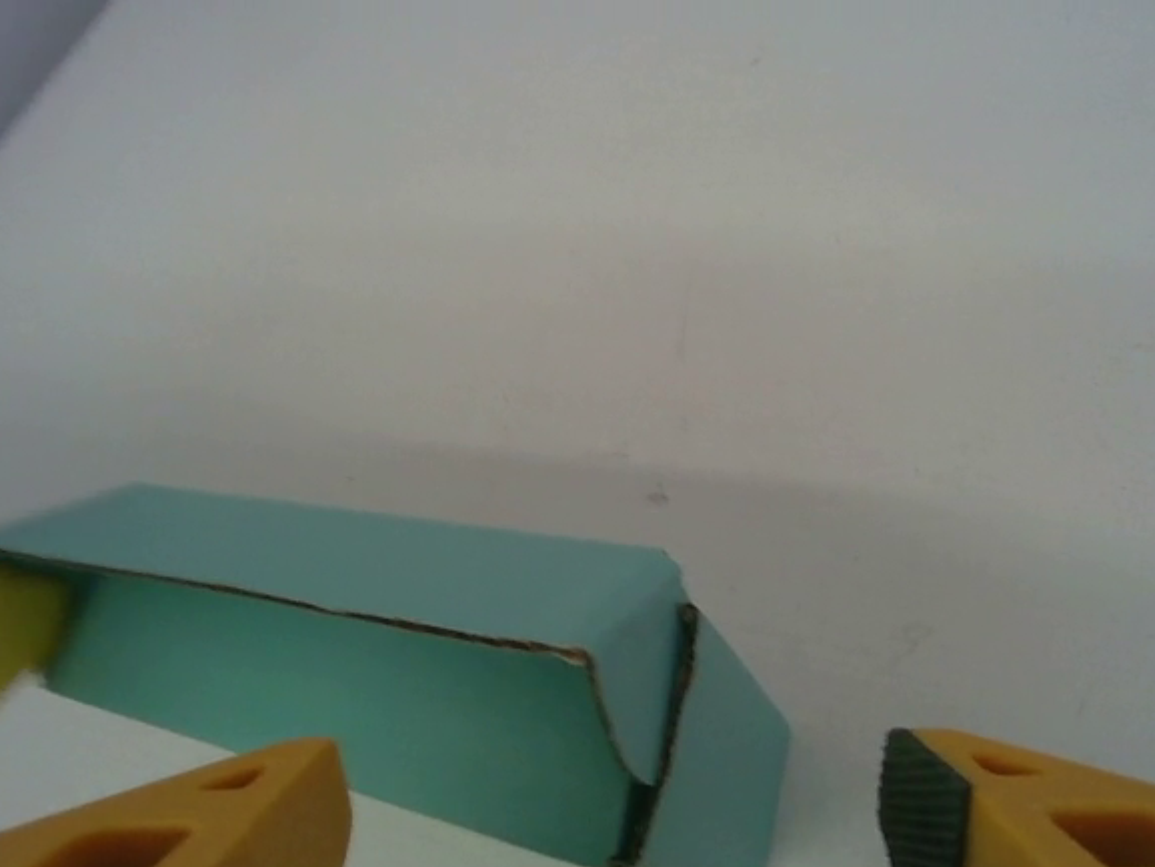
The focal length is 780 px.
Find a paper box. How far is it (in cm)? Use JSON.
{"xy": [625, 709], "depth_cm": 11.8}
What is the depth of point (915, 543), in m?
0.223
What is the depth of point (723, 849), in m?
0.161
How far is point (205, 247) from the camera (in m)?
0.404
